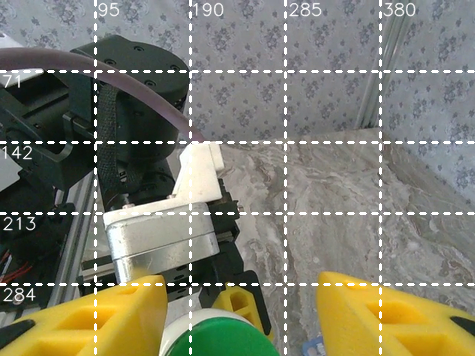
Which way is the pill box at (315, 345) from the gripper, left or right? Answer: right
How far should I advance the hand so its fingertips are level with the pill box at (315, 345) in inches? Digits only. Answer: 6.1
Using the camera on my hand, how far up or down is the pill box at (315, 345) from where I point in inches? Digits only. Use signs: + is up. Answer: -10.1
